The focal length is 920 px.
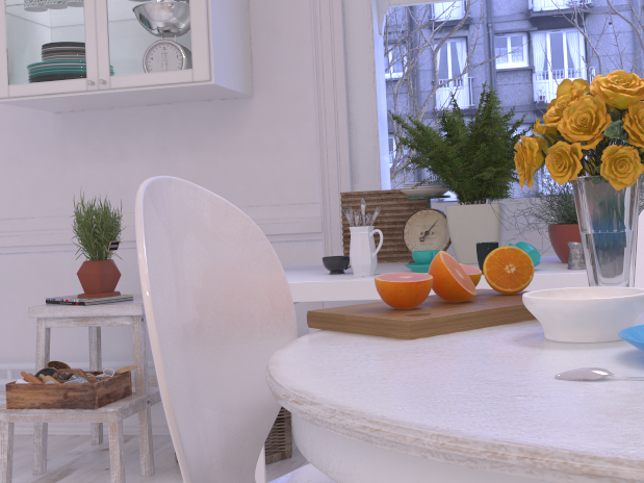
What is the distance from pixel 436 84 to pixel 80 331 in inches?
92.8

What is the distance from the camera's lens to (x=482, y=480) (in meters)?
0.66

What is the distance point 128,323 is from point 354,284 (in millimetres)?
964

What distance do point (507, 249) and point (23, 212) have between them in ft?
8.90

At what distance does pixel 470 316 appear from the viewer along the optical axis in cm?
119

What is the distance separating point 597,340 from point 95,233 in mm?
2268

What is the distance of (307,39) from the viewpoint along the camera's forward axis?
3.35 m

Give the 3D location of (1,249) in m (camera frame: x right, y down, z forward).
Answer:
(-1.26, 0.03, 3.70)

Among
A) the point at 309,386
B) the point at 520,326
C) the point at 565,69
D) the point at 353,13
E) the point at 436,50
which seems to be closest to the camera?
the point at 309,386

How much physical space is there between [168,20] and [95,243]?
78cm

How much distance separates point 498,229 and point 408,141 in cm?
37

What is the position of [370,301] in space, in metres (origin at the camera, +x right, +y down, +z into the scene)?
(0.18, 0.21, 3.33)

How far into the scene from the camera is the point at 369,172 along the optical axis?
335 centimetres

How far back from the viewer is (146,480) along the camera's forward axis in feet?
9.52

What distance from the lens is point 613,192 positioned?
50.2 inches

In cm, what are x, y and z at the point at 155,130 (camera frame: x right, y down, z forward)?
(-63, -42, 352)

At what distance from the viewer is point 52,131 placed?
11.9 feet

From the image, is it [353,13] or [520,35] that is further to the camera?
[520,35]

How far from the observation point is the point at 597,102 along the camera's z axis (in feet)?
4.08

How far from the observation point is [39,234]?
3647mm

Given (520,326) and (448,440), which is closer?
(448,440)

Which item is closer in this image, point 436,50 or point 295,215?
point 295,215

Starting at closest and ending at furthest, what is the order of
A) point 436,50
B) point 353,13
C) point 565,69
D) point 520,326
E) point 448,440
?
point 448,440, point 520,326, point 353,13, point 436,50, point 565,69
